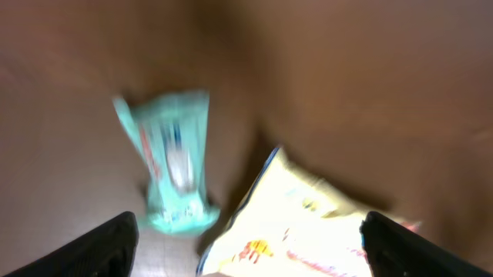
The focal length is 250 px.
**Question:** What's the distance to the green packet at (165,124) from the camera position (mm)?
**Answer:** 205 mm

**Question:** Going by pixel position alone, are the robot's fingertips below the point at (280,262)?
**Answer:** no

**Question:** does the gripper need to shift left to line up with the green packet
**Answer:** yes

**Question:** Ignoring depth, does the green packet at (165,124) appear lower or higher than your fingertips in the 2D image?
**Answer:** higher

